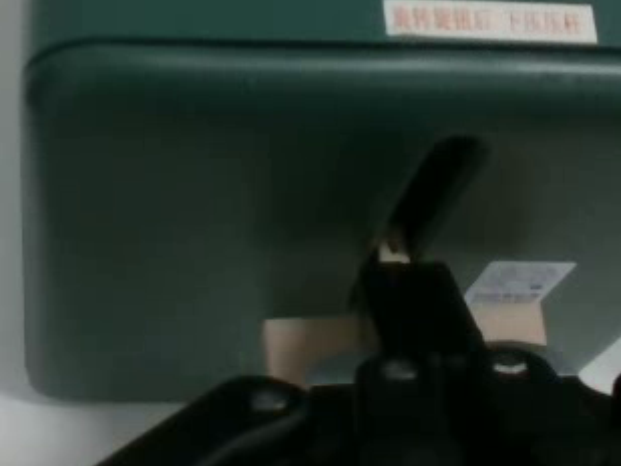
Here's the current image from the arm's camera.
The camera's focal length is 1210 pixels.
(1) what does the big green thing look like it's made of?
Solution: it looks like smooth plastic or painted metal.
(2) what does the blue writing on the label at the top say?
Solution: the writing on that label is actually red or orange, not blue, and it's in chinese.
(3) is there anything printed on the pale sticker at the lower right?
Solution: yes, it has small dark printed markings, but they're too blurry to read.
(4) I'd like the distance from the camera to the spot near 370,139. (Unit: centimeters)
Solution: 15.7
